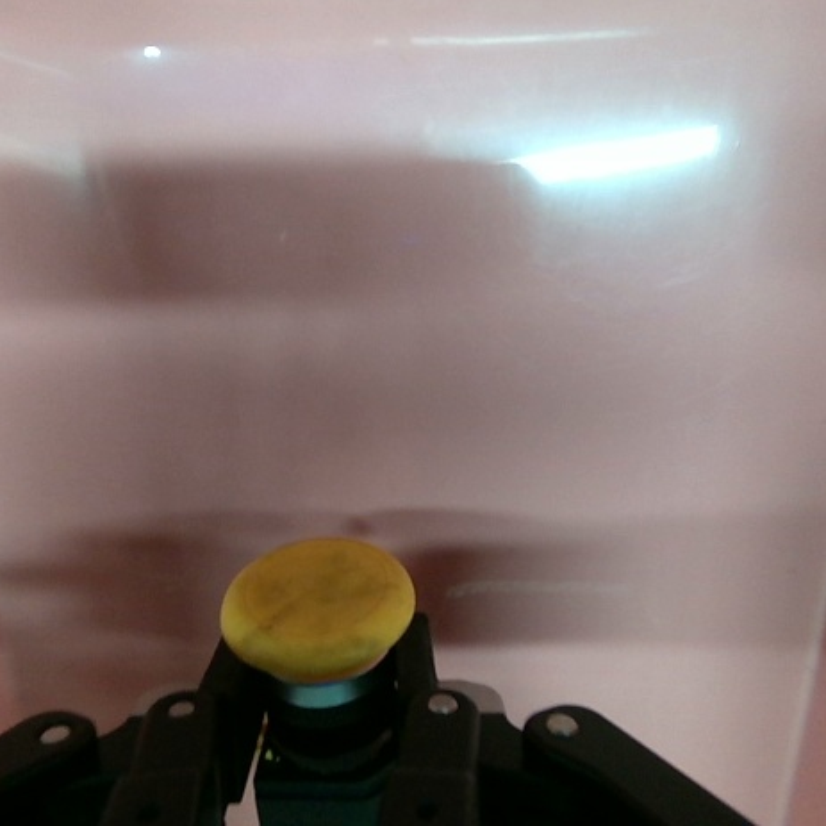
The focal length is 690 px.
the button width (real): 3.8 cm.
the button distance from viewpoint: 13.2 cm.
